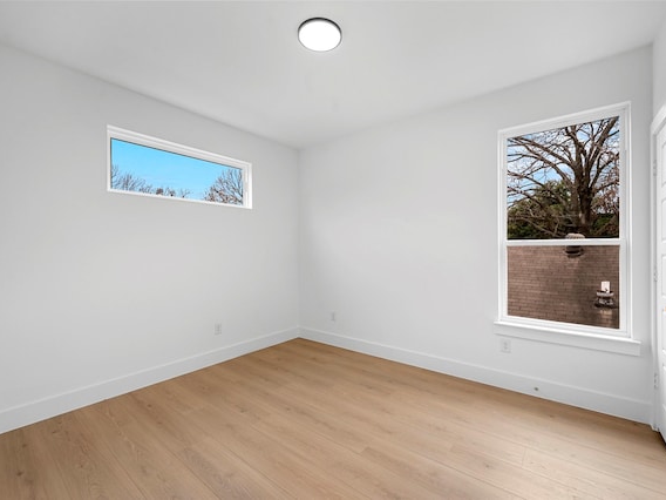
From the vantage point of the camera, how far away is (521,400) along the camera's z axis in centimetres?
267

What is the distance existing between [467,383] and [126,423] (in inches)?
114

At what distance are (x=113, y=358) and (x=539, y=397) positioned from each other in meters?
3.70

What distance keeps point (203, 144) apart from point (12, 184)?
5.37 ft

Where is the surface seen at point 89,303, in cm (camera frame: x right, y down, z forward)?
(-204, 45, 268)

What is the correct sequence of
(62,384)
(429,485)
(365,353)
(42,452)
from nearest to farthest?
1. (429,485)
2. (42,452)
3. (62,384)
4. (365,353)

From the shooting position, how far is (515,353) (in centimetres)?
285

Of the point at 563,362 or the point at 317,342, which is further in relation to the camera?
the point at 317,342

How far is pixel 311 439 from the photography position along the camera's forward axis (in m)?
2.17

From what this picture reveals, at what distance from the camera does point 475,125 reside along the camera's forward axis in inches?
121

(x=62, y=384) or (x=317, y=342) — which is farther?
(x=317, y=342)

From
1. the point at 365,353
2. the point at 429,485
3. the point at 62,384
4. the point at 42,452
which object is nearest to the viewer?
the point at 429,485

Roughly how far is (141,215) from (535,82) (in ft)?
12.3

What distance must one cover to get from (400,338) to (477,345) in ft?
2.77

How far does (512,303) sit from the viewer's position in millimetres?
2958

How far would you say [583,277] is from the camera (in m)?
2.65

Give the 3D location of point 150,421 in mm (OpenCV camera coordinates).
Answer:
(-1365, 1287, 2400)

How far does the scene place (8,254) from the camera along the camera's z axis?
2.30 meters

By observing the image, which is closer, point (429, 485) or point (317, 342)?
point (429, 485)

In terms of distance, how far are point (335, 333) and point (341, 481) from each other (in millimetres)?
2466

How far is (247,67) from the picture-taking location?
2.58 meters

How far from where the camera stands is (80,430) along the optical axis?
2.28 m

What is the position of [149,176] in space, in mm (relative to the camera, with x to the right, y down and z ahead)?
(-1801, -720, 3148)
